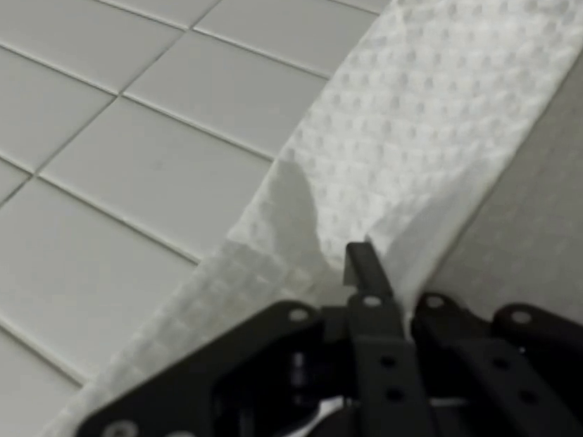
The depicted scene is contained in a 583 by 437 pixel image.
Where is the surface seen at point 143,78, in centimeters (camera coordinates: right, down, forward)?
(-9.9, -9.4, 34.4)

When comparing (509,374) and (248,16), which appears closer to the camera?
(509,374)

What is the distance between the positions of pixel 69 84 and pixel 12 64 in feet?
0.17

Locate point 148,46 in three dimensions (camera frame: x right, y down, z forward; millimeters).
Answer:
(-101, -122, 363)

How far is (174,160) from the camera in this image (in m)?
0.30

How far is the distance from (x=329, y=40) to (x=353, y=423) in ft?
1.02

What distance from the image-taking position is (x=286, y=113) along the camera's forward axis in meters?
0.32

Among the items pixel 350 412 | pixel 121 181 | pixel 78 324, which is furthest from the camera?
pixel 121 181

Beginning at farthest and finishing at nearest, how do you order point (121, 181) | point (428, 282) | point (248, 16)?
point (248, 16), point (121, 181), point (428, 282)

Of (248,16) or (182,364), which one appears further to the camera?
(248,16)

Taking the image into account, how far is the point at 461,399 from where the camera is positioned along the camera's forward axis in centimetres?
9.9

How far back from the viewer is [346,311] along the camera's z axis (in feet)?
0.41

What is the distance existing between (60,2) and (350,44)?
9.08 inches

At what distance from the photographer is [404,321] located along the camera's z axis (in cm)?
12.6

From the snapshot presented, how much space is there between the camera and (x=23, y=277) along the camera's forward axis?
0.872 ft

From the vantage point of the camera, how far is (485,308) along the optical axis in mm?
166

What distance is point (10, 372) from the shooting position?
238 mm

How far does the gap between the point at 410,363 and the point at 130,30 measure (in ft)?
1.15

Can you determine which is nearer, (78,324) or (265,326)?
(265,326)

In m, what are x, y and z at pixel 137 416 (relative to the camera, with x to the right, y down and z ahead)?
(-0.026, 0.033, 0.086)

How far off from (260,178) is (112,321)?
11.0 cm

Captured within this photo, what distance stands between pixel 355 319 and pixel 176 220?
0.590 ft

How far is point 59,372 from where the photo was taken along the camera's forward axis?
23.7 centimetres
